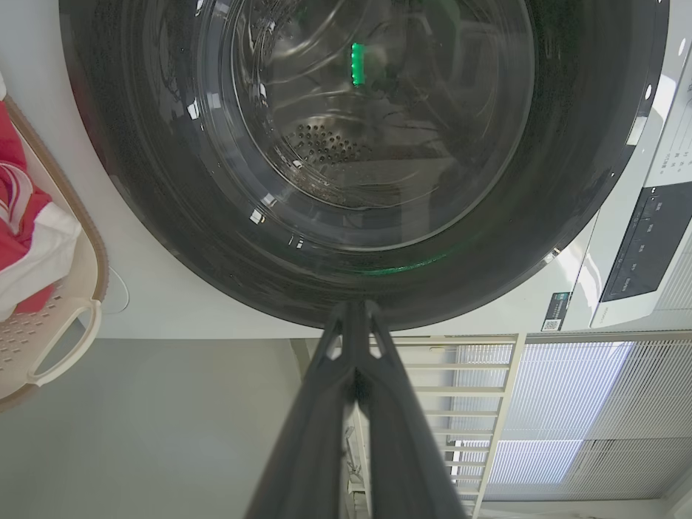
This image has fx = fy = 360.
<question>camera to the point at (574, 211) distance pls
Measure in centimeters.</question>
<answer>It's roughly 31.1 cm from the lens.</answer>
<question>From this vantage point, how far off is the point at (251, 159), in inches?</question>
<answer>14.6 in, roughly.</answer>
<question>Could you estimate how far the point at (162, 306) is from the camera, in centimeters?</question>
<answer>Looks like 47.9 cm.</answer>
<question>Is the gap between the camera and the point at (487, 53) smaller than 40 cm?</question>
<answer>Yes</answer>
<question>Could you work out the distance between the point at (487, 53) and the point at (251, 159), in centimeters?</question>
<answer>Around 24.1 cm, point to point.</answer>
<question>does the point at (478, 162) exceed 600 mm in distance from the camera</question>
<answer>No</answer>
